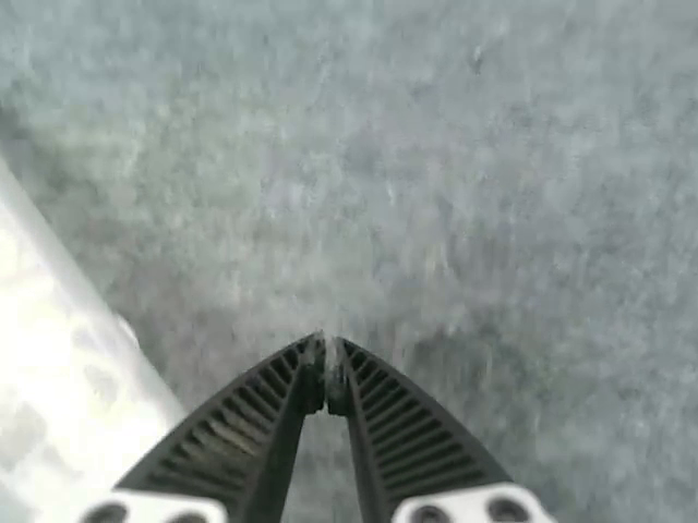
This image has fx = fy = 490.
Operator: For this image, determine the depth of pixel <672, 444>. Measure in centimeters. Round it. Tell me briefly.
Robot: That's 16 cm.
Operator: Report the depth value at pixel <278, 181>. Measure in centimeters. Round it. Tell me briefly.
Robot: 19 cm from the camera.
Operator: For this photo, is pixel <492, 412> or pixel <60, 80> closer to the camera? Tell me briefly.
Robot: Pixel <492, 412> is closest.
